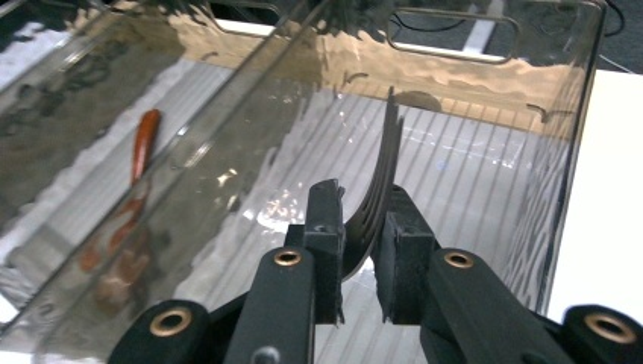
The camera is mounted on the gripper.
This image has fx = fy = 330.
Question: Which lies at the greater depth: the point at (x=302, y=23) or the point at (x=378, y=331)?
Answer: the point at (x=302, y=23)

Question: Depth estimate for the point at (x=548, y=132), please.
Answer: 19.2 cm

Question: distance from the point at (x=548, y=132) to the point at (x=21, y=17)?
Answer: 50.2 cm

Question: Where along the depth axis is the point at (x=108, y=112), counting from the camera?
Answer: 30.0 cm

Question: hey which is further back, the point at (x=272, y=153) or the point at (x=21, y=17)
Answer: the point at (x=21, y=17)

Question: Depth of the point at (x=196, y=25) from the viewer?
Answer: 31.5 cm

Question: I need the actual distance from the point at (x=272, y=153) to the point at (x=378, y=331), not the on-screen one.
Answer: 12.5 cm

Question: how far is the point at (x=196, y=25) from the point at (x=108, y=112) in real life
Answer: 11.6 cm

